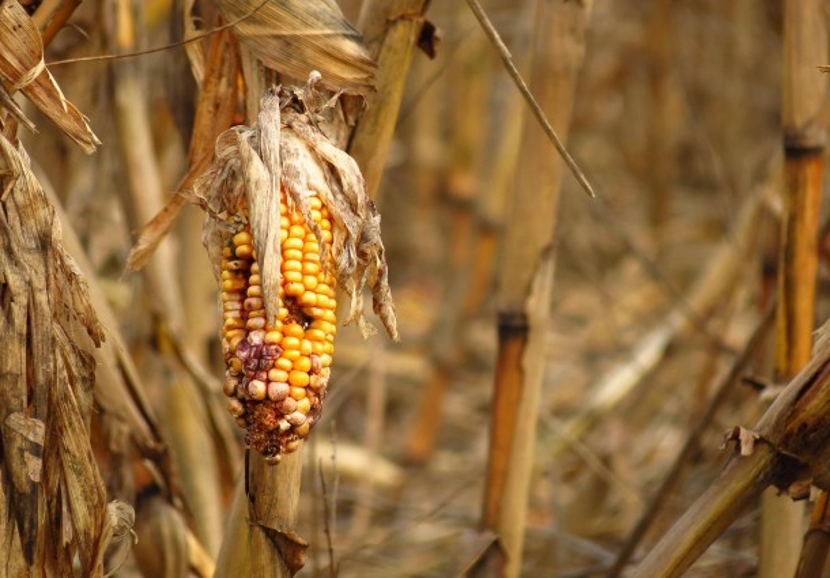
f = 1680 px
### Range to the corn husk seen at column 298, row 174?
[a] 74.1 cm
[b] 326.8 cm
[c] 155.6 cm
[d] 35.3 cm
a

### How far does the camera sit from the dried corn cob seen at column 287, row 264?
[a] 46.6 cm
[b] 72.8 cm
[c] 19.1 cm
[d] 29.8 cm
b

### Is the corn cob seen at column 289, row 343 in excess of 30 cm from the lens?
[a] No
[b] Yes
b

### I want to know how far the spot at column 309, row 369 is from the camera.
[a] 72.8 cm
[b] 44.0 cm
a

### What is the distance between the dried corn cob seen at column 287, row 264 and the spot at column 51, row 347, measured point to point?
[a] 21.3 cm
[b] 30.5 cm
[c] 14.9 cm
c

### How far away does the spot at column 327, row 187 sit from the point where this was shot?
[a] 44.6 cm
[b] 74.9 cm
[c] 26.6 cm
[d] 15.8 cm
b

